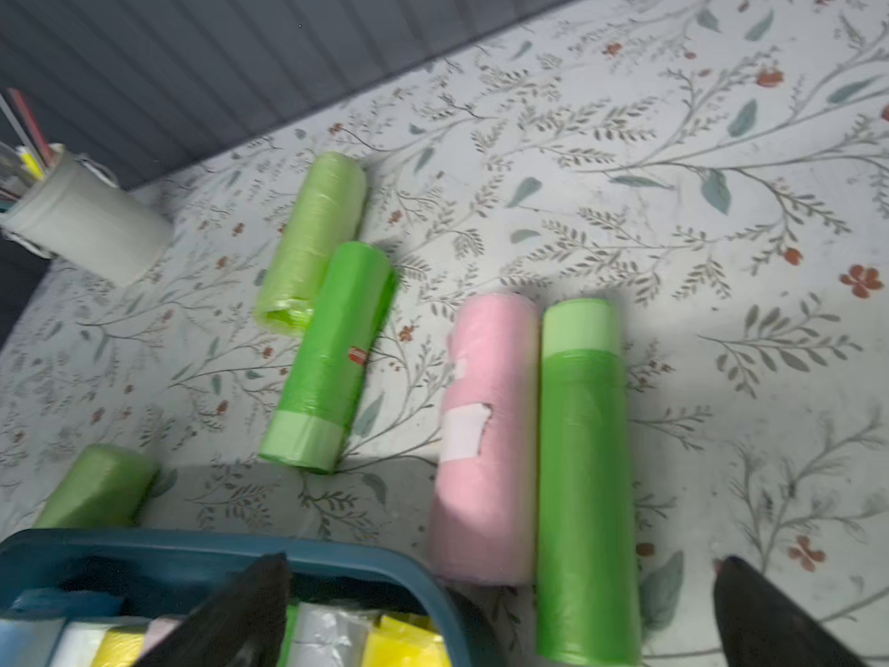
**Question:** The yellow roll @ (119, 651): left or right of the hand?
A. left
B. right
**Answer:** A.

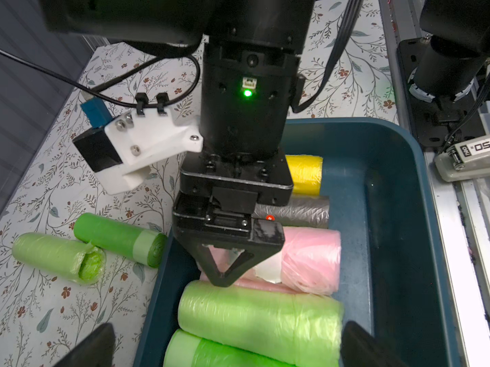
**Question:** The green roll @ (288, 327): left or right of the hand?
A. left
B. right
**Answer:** B.

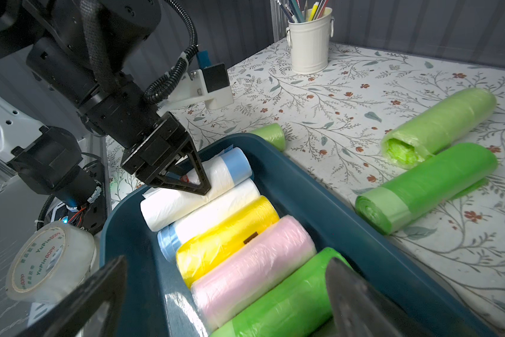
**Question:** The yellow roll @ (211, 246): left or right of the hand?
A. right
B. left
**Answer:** B.

